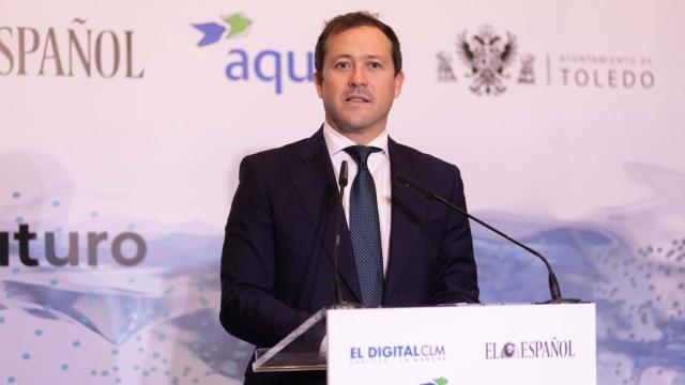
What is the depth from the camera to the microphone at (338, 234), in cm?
302.6
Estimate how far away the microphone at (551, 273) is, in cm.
314.0
